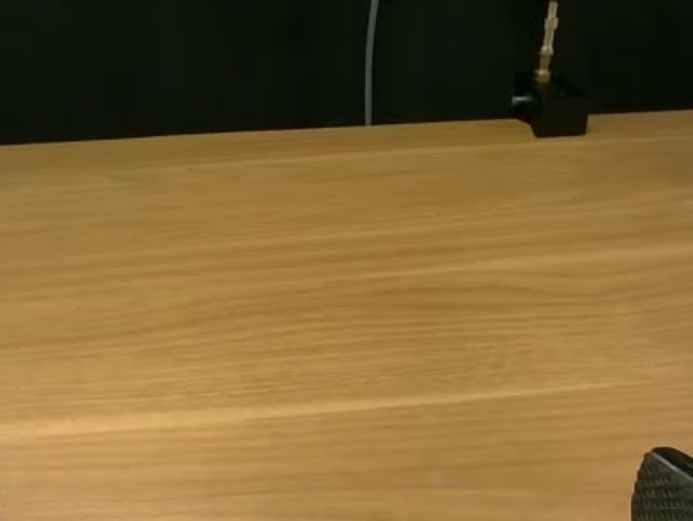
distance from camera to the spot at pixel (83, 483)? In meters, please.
About 0.273 meters from the camera.
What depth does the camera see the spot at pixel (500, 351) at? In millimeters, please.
Approximately 350 millimeters.
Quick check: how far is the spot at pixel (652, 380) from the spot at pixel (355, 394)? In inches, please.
About 5.6 inches apart.
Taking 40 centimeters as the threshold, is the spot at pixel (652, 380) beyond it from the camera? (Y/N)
N
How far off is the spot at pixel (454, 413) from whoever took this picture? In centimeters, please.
31.2 centimeters.
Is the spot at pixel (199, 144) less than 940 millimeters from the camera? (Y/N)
Y
